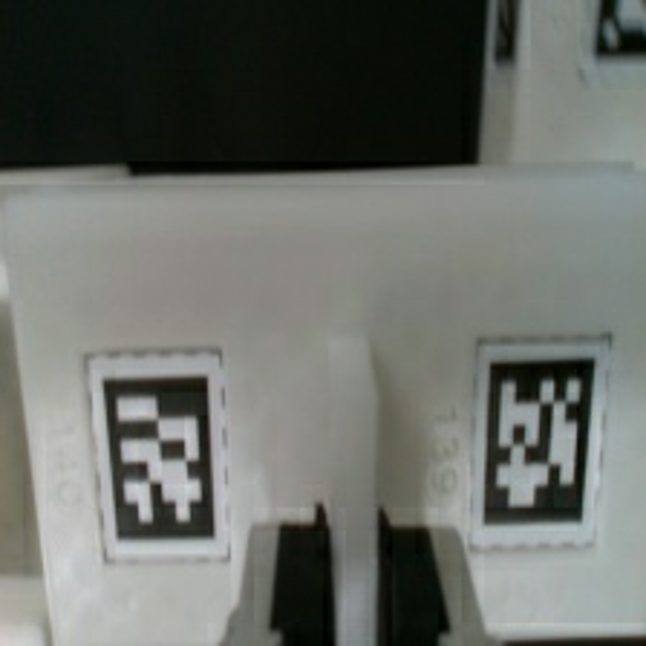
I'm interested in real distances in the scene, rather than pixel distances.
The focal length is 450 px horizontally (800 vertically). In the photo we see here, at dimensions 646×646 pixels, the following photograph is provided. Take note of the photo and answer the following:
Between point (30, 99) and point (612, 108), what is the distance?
0.18 m

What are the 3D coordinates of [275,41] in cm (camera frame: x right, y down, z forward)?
(-1.7, -5.0, 14.7)

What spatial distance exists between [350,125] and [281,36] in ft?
0.09

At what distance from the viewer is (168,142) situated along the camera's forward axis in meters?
0.15

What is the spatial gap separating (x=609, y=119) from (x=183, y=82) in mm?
125

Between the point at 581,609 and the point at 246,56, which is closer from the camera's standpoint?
the point at 581,609

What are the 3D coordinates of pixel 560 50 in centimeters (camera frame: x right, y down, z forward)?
(5.9, -3.8, 11.5)

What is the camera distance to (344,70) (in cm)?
14.7

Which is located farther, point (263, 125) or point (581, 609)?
point (263, 125)

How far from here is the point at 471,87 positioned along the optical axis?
0.478 ft

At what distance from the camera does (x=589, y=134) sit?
118 millimetres

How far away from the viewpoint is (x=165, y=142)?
6.04 inches

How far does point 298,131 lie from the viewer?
0.494 feet

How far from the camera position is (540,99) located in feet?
0.39

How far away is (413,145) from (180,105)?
0.255 ft

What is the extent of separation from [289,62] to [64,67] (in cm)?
7.5

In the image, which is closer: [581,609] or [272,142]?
[581,609]

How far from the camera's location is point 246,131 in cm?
15.2

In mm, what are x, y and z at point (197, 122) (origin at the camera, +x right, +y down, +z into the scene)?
(-43, -37, 152)

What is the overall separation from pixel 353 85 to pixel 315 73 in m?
0.01

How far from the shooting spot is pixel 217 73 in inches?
5.89
